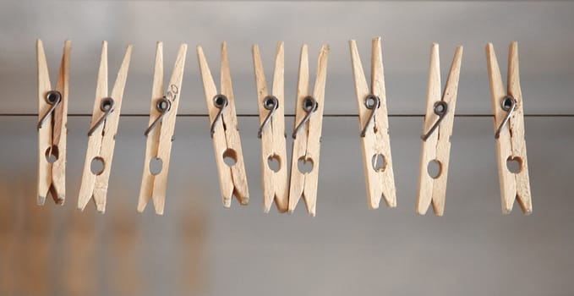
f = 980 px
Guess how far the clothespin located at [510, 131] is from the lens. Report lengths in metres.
around 0.415 metres
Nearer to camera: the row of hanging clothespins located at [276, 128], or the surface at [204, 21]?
the row of hanging clothespins located at [276, 128]
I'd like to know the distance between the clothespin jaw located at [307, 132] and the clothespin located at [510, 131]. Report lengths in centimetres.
around 8.6 centimetres
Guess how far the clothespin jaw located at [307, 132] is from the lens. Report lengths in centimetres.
around 41.5 centimetres
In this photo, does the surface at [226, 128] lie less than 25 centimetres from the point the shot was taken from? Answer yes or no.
no
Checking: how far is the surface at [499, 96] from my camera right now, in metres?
around 0.417 metres
